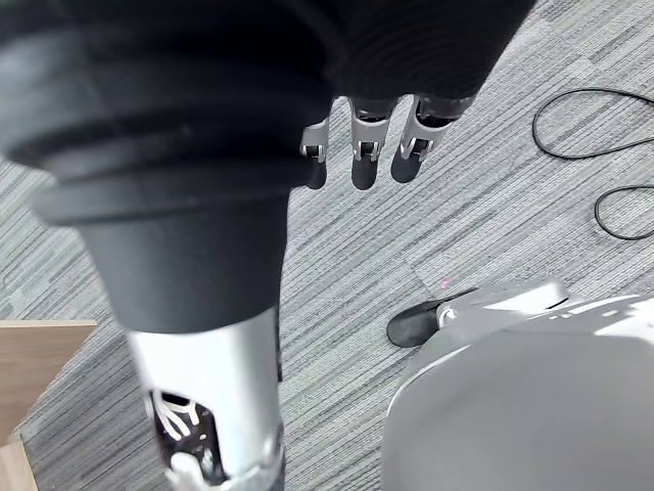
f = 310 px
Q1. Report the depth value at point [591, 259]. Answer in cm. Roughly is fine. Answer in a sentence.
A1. From the lens, point [591, 259] is about 53 cm away.

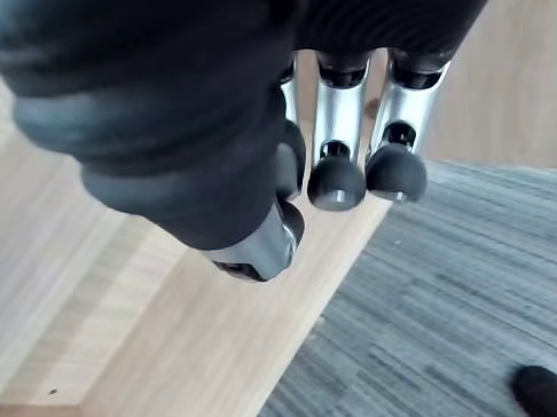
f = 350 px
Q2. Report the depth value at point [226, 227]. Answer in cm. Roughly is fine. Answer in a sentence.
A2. From the lens, point [226, 227] is about 8 cm away.

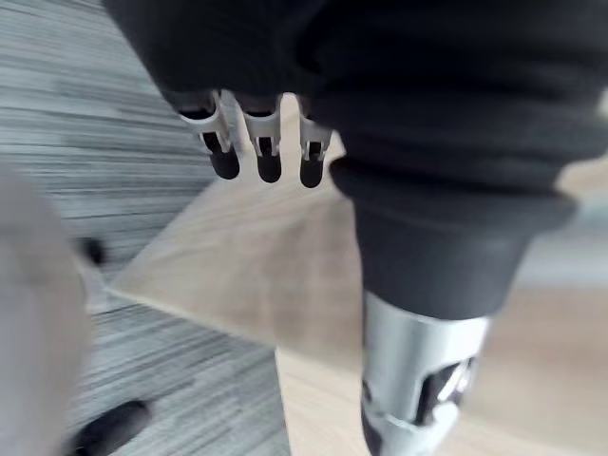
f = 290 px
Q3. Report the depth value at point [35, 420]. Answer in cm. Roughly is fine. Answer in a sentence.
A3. From the lens, point [35, 420] is about 15 cm away.

